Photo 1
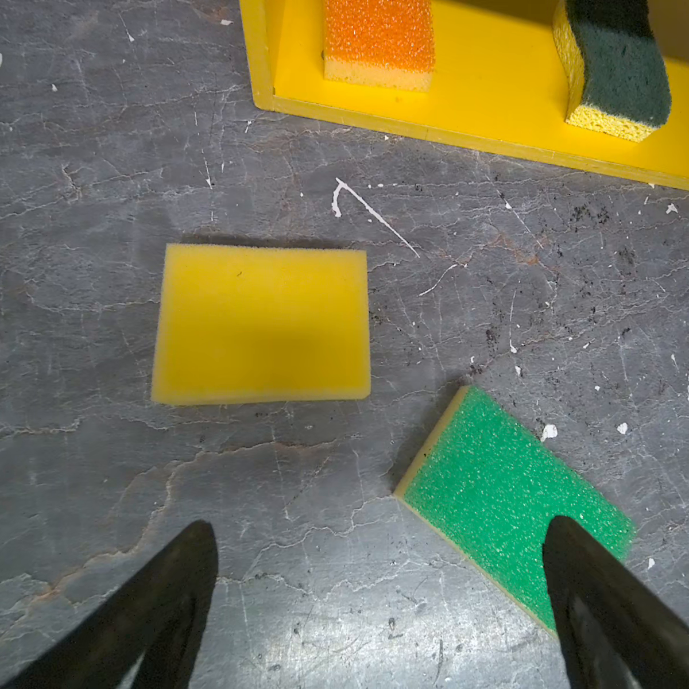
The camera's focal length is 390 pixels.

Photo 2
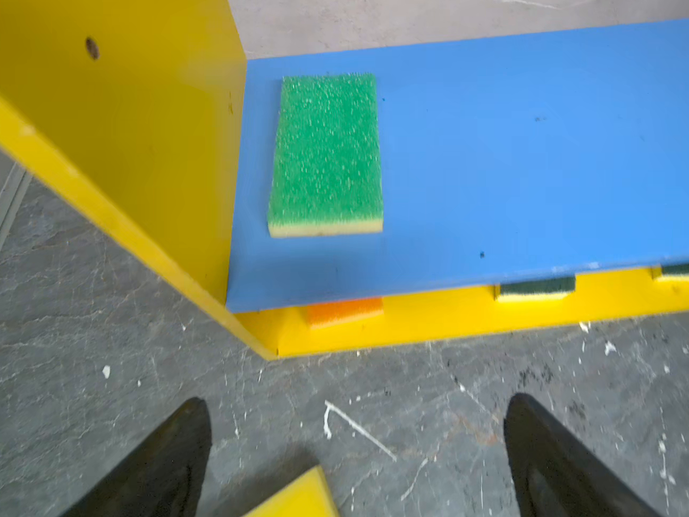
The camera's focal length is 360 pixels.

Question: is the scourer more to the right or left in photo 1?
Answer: Right.

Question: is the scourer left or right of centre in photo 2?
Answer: Right.

